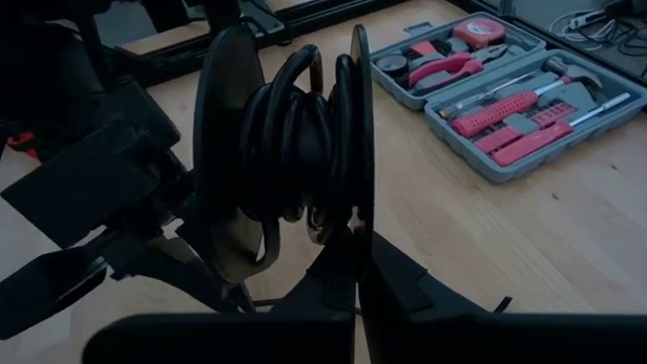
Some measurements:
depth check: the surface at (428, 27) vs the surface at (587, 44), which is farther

surface at (587, 44)

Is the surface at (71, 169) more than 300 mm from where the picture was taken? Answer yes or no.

No.

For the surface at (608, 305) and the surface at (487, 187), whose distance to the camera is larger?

surface at (487, 187)

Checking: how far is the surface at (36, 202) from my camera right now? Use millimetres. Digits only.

139

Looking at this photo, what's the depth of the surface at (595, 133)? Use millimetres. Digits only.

342

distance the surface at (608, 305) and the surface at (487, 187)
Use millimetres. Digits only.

129

